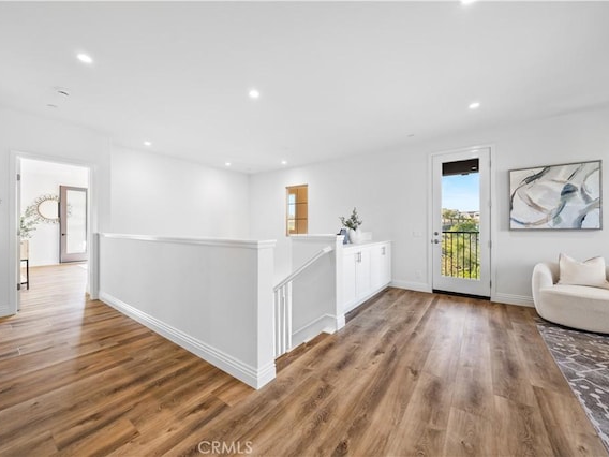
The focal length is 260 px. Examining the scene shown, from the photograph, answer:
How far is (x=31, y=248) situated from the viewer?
6.64 m

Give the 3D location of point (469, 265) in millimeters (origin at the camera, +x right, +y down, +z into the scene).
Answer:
(2659, 604, 4308)

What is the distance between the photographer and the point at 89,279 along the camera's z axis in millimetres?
3987

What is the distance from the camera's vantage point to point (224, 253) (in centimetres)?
208

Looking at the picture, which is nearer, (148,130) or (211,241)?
(211,241)

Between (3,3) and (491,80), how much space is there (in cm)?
419

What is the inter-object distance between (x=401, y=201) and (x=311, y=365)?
3.67 meters

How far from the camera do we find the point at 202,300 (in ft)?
7.46

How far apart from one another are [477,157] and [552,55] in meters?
1.94

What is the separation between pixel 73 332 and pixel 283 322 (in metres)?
2.33

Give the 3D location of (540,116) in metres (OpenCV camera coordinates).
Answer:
(3.24, -1.54, 3.69)

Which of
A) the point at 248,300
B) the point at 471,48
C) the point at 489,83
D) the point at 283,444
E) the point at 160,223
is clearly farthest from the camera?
the point at 160,223

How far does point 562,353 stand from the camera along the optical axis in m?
2.43

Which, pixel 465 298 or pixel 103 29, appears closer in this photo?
pixel 103 29

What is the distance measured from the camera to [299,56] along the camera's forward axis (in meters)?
2.31

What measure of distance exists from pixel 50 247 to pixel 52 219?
0.79 meters

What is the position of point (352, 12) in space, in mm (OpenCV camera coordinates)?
(333, -1548, 1857)

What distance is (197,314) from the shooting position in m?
2.32

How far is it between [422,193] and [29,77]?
5.46 metres

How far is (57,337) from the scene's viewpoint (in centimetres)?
259

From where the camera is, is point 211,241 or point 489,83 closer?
point 211,241

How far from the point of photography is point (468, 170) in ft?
14.1

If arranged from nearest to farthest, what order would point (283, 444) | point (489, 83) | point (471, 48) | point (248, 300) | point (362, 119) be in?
point (283, 444) → point (248, 300) → point (471, 48) → point (489, 83) → point (362, 119)
